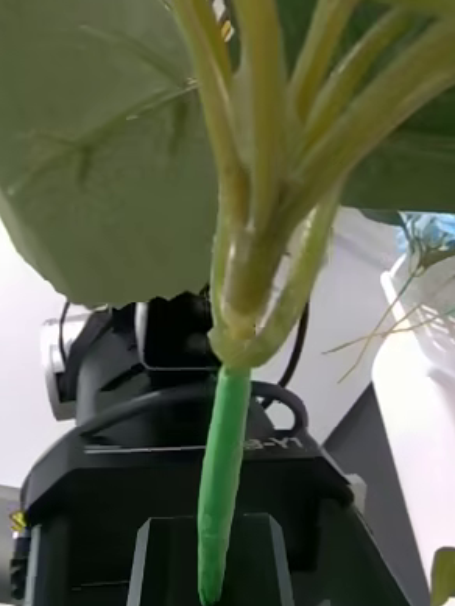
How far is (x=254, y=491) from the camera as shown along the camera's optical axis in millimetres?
223

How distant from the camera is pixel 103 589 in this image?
21.6 cm

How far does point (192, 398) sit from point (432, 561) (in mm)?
515

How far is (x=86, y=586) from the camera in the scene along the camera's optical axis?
0.216m

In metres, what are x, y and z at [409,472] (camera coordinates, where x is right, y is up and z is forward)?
(0.233, -0.217, 0.833)

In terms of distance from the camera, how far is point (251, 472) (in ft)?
0.725

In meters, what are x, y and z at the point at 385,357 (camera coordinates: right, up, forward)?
(0.262, -0.088, 1.053)

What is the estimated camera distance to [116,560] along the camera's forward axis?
0.219 meters

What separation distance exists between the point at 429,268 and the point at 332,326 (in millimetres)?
1976

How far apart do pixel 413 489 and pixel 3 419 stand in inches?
89.10

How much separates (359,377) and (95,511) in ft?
9.049

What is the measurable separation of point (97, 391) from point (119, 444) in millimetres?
59

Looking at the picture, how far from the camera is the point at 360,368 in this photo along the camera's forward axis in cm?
286.8

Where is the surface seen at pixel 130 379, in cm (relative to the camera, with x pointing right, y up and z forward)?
(-4.4, -3.3, 27.7)

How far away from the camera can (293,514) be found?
227mm

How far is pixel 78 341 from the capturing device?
342 mm

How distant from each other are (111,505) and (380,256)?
2.432 m

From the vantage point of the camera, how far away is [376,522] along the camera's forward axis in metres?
2.389
